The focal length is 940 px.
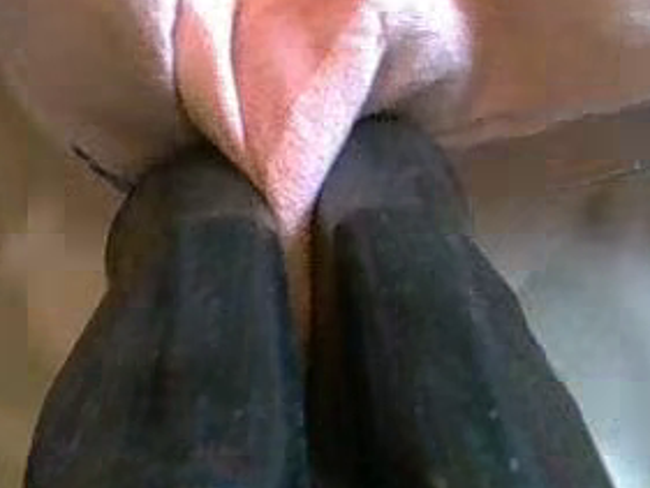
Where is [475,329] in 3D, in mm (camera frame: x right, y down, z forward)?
(10, 6, 63)

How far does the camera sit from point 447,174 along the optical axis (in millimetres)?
77

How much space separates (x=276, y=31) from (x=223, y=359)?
33 mm

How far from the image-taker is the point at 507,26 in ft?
0.292

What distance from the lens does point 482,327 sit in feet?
0.210

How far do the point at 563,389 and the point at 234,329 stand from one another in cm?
2.3

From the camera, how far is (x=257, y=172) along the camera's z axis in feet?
0.242

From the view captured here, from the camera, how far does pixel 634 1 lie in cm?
8.5

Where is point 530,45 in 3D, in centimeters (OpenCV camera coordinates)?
(2.0, -1.9, 9.0)

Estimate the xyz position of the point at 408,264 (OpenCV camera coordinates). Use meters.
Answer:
(0.006, 0.001, 0.067)

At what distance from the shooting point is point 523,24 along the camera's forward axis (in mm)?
89

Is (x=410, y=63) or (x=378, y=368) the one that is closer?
(x=378, y=368)

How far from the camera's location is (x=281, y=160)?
0.243 feet

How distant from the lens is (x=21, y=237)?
18.4cm

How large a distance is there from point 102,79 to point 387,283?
3.4cm

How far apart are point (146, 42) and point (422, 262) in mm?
32

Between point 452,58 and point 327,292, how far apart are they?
2.9 cm

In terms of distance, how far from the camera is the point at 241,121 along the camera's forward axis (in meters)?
0.076
